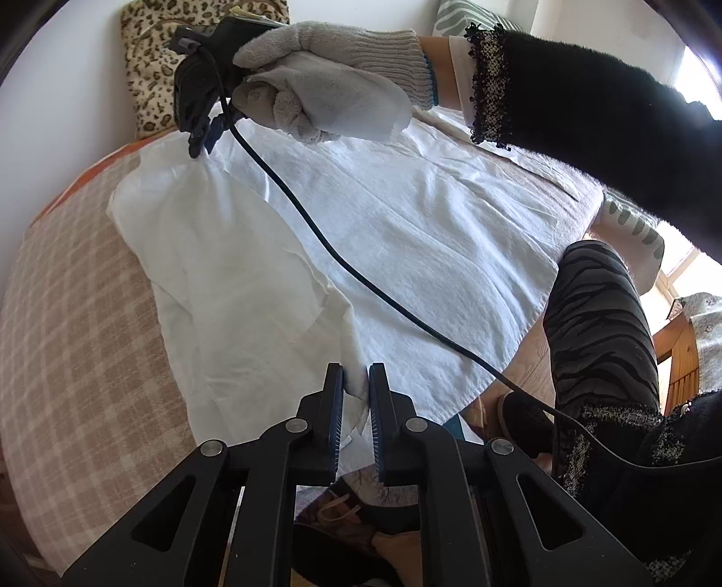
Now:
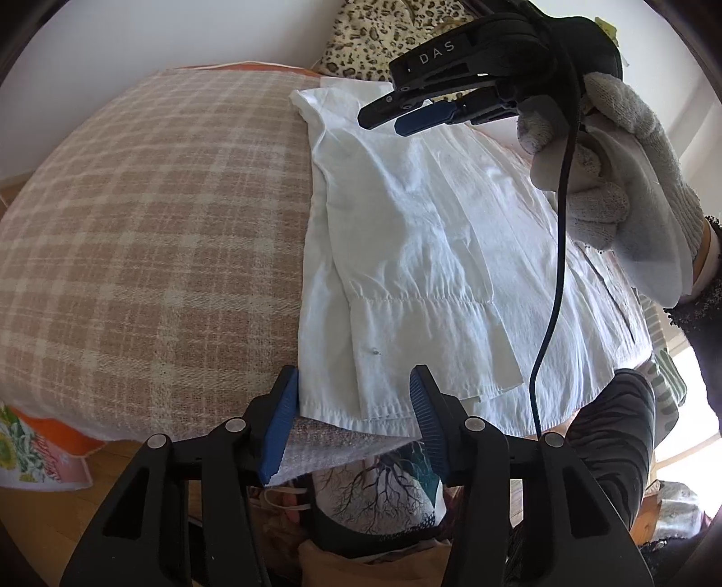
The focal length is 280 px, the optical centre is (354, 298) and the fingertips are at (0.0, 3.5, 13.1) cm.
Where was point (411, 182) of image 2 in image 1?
[223, 224]
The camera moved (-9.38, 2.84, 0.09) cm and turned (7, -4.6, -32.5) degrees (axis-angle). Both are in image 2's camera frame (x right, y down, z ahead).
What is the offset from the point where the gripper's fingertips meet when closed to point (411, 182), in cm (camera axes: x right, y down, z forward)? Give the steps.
Match in image 1: (223, 224)
Lens distortion: too large to triangulate
Depth ≈ 21.7 cm
Right of the camera ≈ 4.8 cm
Down from the camera ≈ -9.8 cm
Offset = (right, down, depth) - fingertips = (4.8, -9.8, 21.7) - (0.0, 3.5, 13.1) = (4.8, -13.3, 8.6) cm
Between the fingers? no
